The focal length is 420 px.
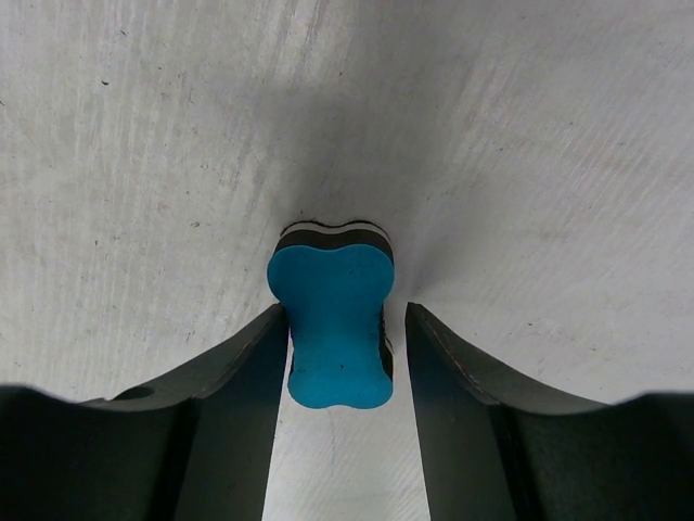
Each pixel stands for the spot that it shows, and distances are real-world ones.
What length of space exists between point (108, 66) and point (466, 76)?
10.7 centimetres

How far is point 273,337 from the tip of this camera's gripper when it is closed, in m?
0.03

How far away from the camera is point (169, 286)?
0.17 metres

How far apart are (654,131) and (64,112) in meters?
0.19

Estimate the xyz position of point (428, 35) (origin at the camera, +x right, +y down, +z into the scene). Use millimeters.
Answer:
(23, -65, 119)

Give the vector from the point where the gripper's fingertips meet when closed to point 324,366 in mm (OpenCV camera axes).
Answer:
(-7, 18, 1)

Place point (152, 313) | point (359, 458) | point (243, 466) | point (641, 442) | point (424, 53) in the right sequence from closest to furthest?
point (641, 442), point (243, 466), point (424, 53), point (152, 313), point (359, 458)

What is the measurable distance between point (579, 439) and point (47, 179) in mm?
172

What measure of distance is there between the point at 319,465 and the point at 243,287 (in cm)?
11.8

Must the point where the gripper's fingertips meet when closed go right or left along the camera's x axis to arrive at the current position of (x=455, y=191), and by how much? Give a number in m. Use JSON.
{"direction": "right", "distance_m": 0.038}

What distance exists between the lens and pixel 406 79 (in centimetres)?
12.5

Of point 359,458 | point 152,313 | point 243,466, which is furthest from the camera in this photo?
point 359,458

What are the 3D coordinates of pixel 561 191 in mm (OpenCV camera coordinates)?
(71, -25, 140)

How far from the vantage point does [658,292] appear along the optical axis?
158 millimetres

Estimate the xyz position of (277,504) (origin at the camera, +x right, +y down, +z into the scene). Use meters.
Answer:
(-0.042, 0.140, 0.248)

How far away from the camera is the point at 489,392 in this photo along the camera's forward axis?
0.247 ft

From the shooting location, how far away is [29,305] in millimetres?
176

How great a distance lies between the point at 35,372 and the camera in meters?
0.20

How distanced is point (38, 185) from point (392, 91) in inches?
4.98

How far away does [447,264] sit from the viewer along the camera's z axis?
0.507ft

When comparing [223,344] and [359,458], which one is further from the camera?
[359,458]

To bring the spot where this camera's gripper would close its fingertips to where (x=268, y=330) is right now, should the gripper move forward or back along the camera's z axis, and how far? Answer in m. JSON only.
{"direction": "back", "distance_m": 0.031}

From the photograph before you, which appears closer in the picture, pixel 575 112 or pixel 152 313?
pixel 575 112

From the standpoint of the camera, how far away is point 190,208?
5.92 inches

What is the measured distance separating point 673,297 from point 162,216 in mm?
193

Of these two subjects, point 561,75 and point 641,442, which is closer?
point 641,442

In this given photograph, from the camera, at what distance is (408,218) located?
147 millimetres
